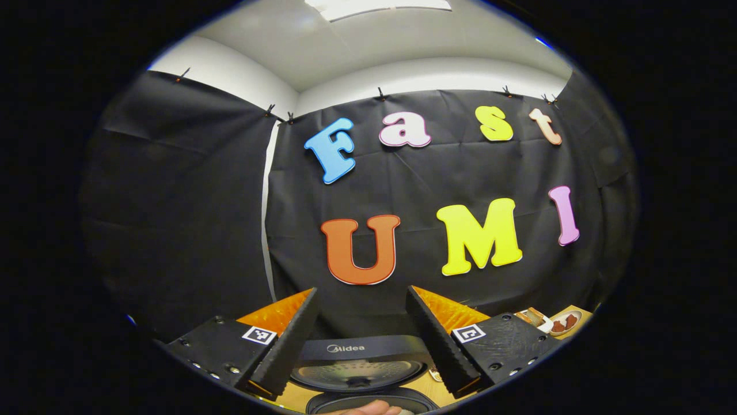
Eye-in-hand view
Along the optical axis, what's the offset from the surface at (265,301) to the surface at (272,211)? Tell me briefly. Just about 0.144 metres.
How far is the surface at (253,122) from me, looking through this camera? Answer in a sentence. The depth is 0.696 metres.
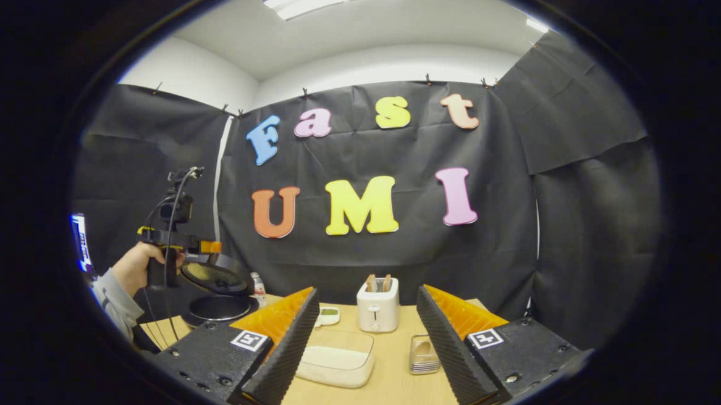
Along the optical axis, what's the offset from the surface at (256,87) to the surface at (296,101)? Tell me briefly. Just about -0.483 metres.
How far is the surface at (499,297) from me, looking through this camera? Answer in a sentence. The depth is 0.715 metres.
